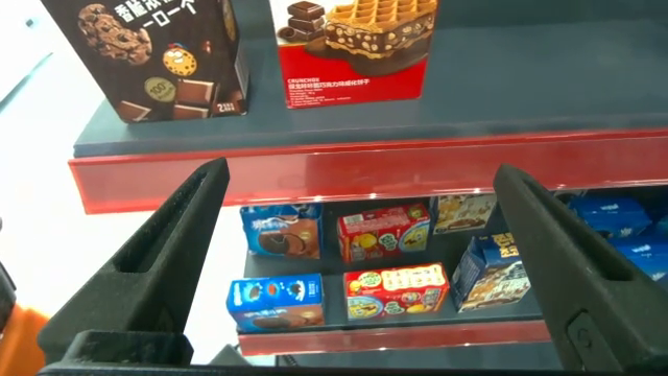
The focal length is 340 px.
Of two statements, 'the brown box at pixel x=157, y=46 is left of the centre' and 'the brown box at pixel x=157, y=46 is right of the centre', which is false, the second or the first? The second.
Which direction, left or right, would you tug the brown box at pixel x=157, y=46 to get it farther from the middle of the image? Left.
